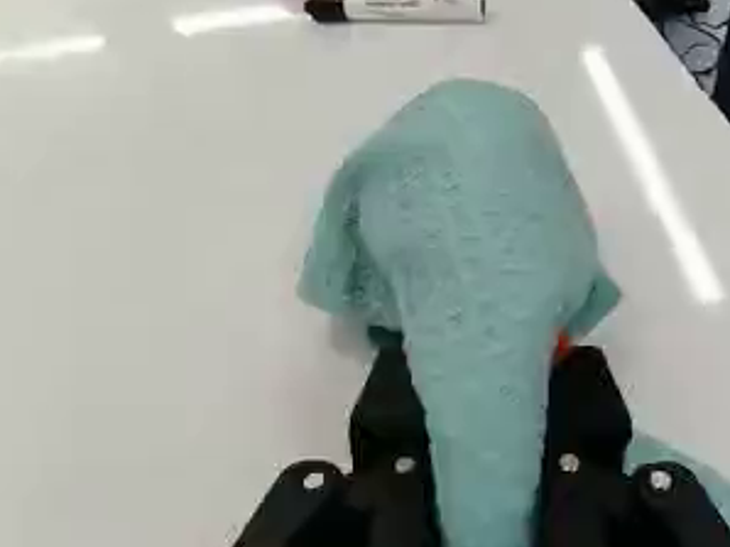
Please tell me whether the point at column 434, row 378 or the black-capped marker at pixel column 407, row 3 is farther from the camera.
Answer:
The black-capped marker at pixel column 407, row 3
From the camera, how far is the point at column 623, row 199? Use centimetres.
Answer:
25.7 cm
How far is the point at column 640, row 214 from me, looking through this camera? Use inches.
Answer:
9.8 in
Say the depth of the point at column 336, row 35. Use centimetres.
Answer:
38.3 cm
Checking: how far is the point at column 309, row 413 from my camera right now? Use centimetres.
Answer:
22.7 cm
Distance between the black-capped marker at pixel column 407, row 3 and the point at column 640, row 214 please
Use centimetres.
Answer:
21.6 cm
